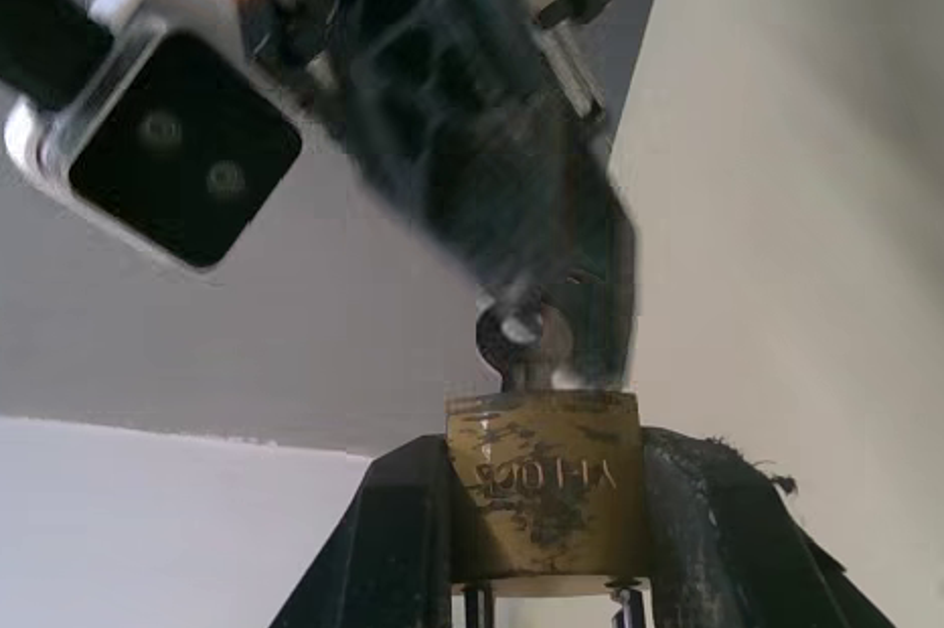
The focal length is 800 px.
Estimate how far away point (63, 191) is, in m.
0.160
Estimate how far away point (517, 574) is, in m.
0.089
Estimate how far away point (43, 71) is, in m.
0.145
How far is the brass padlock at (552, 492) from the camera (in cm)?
9.2
